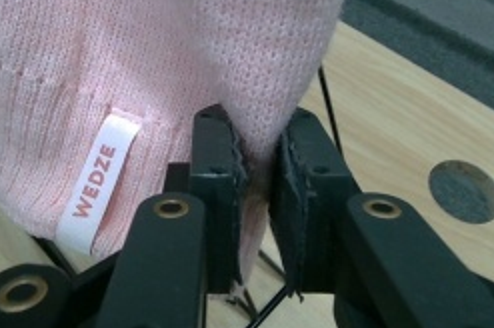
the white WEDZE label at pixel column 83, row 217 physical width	1.1 cm
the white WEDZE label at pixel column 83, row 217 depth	13.9 cm
